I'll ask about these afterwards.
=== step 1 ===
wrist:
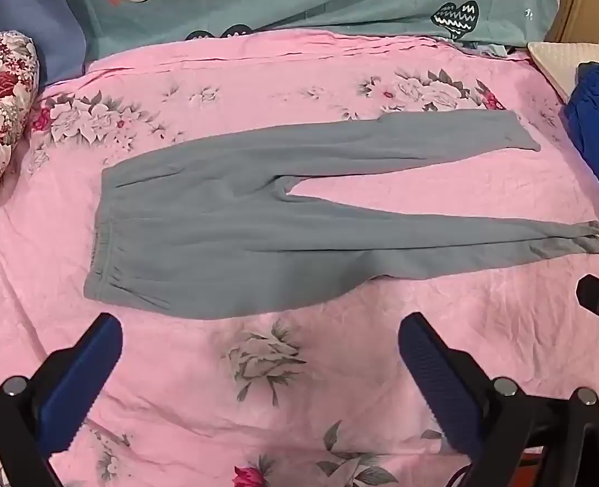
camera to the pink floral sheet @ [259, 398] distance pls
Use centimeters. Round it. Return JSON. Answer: {"estimate_cm": 29}
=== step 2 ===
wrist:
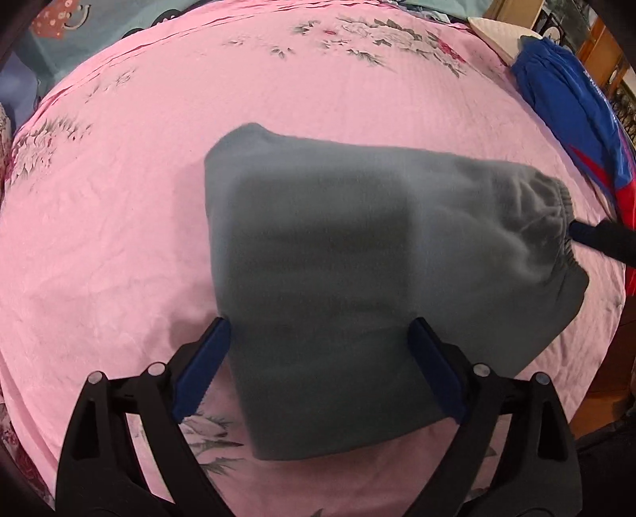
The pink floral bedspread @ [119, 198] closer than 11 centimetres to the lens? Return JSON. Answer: {"estimate": false}
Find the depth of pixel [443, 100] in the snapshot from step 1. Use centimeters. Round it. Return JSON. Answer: {"estimate_cm": 55}
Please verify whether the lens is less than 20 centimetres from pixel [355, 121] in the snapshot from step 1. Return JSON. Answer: {"estimate": false}
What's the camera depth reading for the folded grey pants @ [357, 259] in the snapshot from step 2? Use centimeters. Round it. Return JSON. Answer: {"estimate_cm": 11}
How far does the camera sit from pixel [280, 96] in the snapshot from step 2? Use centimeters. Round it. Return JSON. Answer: {"estimate_cm": 19}
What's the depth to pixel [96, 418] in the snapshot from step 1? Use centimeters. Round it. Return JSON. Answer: {"estimate_cm": 26}
